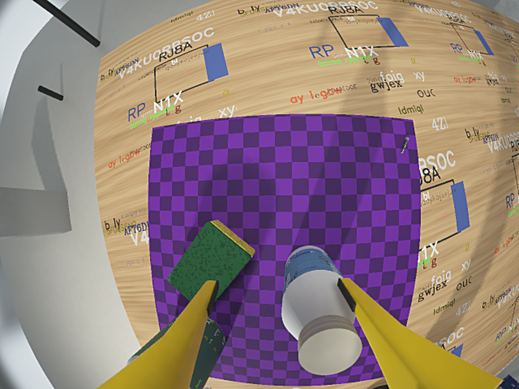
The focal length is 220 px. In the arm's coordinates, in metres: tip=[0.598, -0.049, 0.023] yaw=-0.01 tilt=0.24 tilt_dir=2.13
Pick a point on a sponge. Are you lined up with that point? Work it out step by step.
Sponge: pixel (211, 260)
Going straight down, the gripper lands at: (285, 243)
Offset right in the image ≈ -0.071 m
Offset up in the image ≈ -0.015 m
Image right, in the arm's axes = (cos(yaw), sin(yaw)) = (cos(-0.01), sin(-0.01)) = (1.000, -0.010)
Image up, in the arm's axes = (-sin(yaw), cos(yaw)) = (0.010, 1.000)
Move = offset right × image right + offset up × image up = -0.071 × (1.000, -0.010) + (-0.015) × (0.010, 1.000) = (-0.071, -0.014) m
New position = tip + move = (0.598, -0.049) + (-0.071, -0.014) = (0.527, -0.063) m
Distance to move = √((-0.071)² + (-0.014)²) = 0.072 m
Lined up (within 0.02 m)? 0.072 ≥ 0.02, so no
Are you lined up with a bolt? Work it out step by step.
Bolt: pixel (405, 144)
Going straight down, the gripper lands at: (285, 243)
Offset right in the image ≈ 0.141 m
Offset up in the image ≈ 0.107 m
Image right, in the arm's axes = (cos(yaw), sin(yaw)) = (cos(-0.01), sin(-0.01)) = (1.000, -0.010)
Image up, in the arm's axes = (-sin(yaw), cos(yaw)) = (0.010, 1.000)
Move = offset right × image right + offset up × image up = 0.141 × (1.000, -0.010) + 0.107 × (0.010, 1.000) = (0.142, 0.106) m
New position = tip + move = (0.598, -0.049) + (0.142, 0.106) = (0.740, 0.057) m
Distance to move = √(0.142² + 0.106²) = 0.177 m
Lined up (within 0.02 m)? 0.177 ≥ 0.02, so no
